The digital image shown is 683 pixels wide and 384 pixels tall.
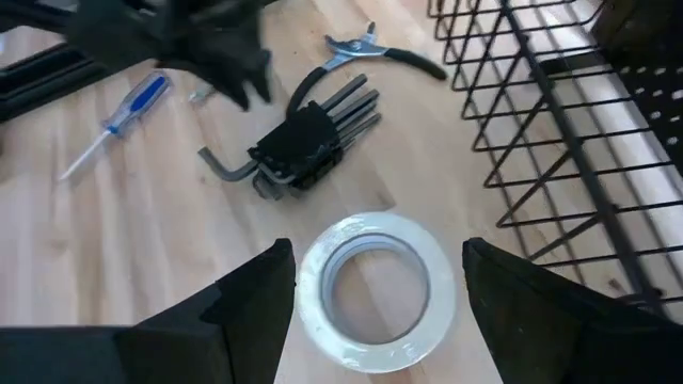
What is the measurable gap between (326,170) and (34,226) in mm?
319

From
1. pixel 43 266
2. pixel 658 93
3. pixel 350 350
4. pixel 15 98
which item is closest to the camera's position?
pixel 350 350

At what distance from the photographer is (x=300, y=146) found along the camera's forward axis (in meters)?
0.320

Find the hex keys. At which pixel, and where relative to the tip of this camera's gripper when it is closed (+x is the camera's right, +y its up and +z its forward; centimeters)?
(304, 144), offset (-5.0, 6.3, 21.1)

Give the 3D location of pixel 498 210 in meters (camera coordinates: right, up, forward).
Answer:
(0.132, -0.015, 0.300)

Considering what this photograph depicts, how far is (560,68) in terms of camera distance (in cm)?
35.0

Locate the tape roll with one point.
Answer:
[376, 288]

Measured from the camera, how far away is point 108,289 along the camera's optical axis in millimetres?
320

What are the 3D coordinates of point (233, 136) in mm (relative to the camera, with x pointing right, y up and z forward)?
(-125, 62, 376)

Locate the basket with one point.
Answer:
(555, 140)

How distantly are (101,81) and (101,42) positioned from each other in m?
0.316

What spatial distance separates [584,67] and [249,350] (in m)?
0.414

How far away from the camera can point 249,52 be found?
0.265 metres

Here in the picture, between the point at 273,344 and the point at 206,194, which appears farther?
the point at 206,194

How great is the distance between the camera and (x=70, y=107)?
43.4 centimetres

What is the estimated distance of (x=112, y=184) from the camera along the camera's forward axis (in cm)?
37.2

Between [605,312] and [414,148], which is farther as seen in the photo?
[414,148]

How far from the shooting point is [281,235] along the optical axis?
1.046 ft

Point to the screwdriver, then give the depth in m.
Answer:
[123,118], 0.391 m

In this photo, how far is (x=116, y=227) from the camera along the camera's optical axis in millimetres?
348
